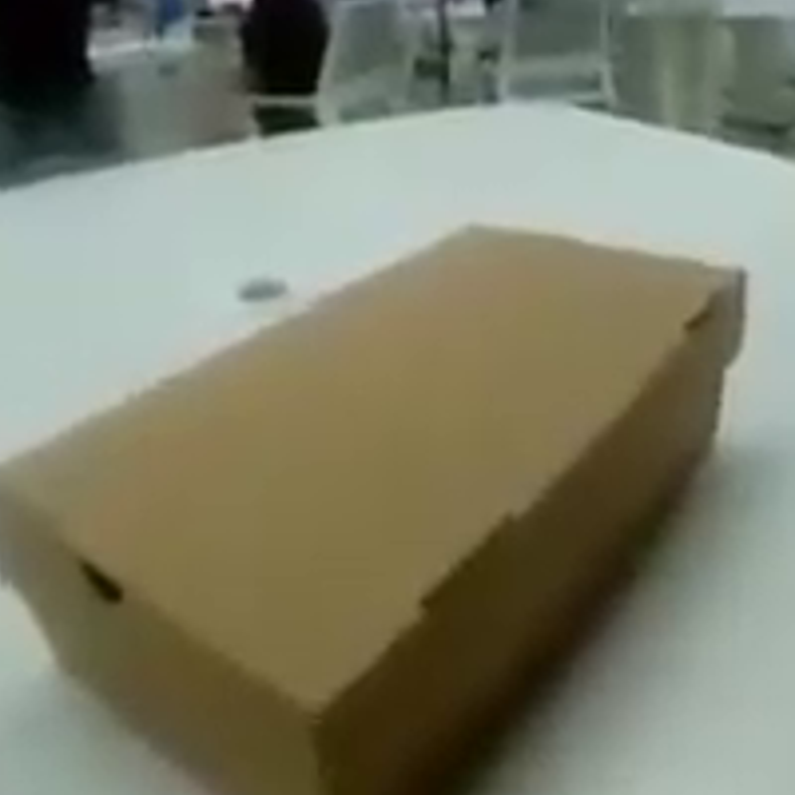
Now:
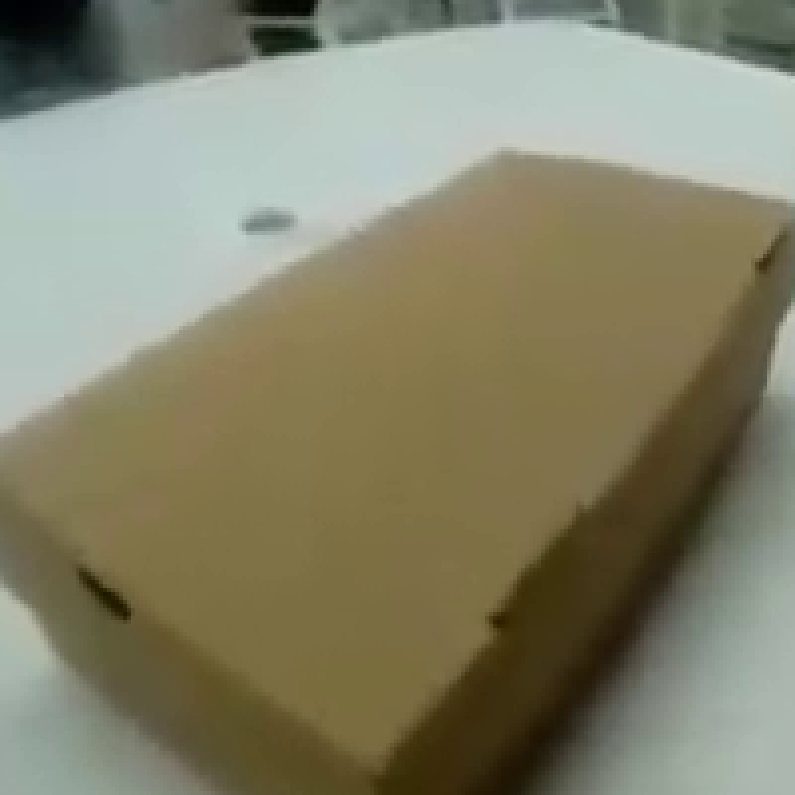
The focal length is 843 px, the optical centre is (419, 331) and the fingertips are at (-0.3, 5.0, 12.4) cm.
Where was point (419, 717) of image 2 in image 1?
[354, 675]
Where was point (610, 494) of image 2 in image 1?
[539, 507]
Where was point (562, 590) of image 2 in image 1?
[494, 585]
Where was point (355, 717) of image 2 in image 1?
[305, 677]
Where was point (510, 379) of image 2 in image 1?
[466, 410]
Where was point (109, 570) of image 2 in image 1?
[105, 561]
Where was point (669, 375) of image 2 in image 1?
[598, 412]
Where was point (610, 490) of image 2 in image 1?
[539, 504]
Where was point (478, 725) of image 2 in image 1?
[415, 702]
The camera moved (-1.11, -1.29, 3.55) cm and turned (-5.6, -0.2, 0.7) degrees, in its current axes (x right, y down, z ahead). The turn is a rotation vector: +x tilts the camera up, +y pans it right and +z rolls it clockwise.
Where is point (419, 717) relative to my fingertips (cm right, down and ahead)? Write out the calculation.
Same point in image 1: (354, 675)
Lens distortion: significant, but it mostly cancels in the depth
With the camera's turn undone = (354, 675) rotated by (5.6, 0.2, -0.7) degrees = (363, 583)
Disparity in y = 583 - 717 = -134 px
Pixels from centre = 583 - 331 = 252 px
Depth = (focal length * move down - pixels from centre * move ahead) / disparity = (843 * (-1.29) - 252 * 3.55) / (-134) = (-1087.47 - 894.6) / (-134) = -1982.07 / (-134) = 14.8 cm
Right of the camera ≈ 0.0 cm
Down from the camera ≈ 7.3 cm
Offset = (right, down, depth) - fingertips = (0.0, 7.3, 14.8) - (-0.3, 5.0, 12.4) = (0.3, 2.3, 2.4) cm
Between the fingers? no
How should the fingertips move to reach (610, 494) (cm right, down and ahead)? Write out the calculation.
Same point in image 1: (539, 507)
Lens distortion: small
With the camera's turn undone = (539, 507) rotated by (5.6, 0.2, -0.7) degrees = (542, 421)
Disparity in y = 421 - 494 = -73 px
Pixels from centre = 421 - 331 = 90 px
Depth = (focal length * move down - pixels from centre * move ahead) / disparity = (843 * (-1.29) - 90 * 3.55) / (-73) = (-1087.47 - 319.5) / (-73) = -1406.97 / (-73) = 19.3 cm
Right of the camera ≈ 4.5 cm
Down from the camera ≈ 3.9 cm
Offset = (right, down, depth) - fingertips = (4.5, 3.9, 19.3) - (-0.3, 5.0, 12.4) = (4.8, -1.1, 6.9) cm
Between the fingers? no
